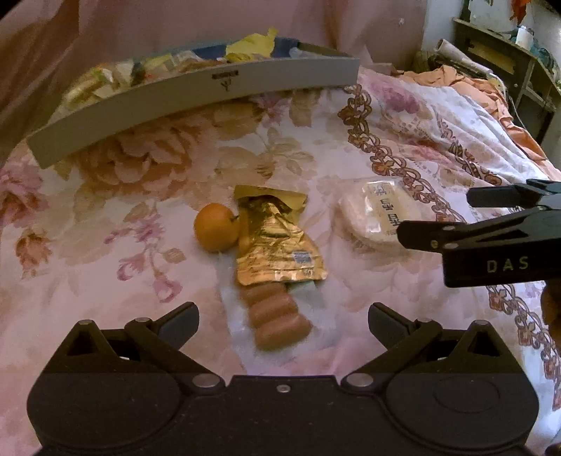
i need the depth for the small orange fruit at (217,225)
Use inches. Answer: around 7.1 in
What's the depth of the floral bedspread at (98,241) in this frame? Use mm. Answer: around 185 mm
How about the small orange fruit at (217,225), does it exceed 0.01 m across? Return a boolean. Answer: true
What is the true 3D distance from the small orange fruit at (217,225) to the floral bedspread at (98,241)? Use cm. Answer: around 11.4 cm
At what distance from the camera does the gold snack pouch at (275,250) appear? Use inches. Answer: around 7.3 in
